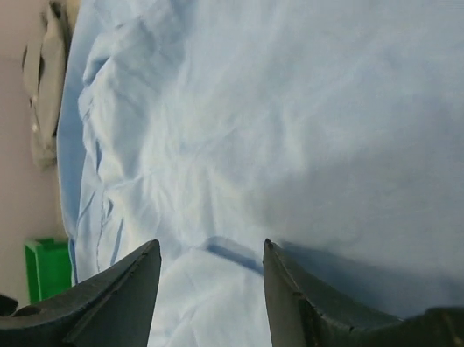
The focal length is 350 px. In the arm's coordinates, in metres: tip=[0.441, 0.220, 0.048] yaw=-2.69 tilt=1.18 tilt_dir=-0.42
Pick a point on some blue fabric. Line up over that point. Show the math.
Blue fabric: pixel (325, 128)
Where the gripper would land: (267, 242)
Error right in the image ≈ 0.033 m
Error up in the image ≈ 0.050 m
Image right, in the arm's axes = (cos(yaw), sin(yaw)) = (cos(-2.69), sin(-2.69)) = (-0.900, -0.436)
Image up, in the arm's axes = (-sin(yaw), cos(yaw)) = (0.436, -0.900)
Move = error right * image right + error up * image up = 0.033 * (-0.900, -0.436) + 0.050 * (0.436, -0.900) = (-0.008, -0.059) m
Goal = tip + move = (0.441, 0.220) + (-0.008, -0.059) = (0.433, 0.161) m
Distance to move = sqrt((-0.008)^2 + (-0.059)^2) = 0.060 m
Already lined up (within 0.02 m)? 0.060 >= 0.02, so no
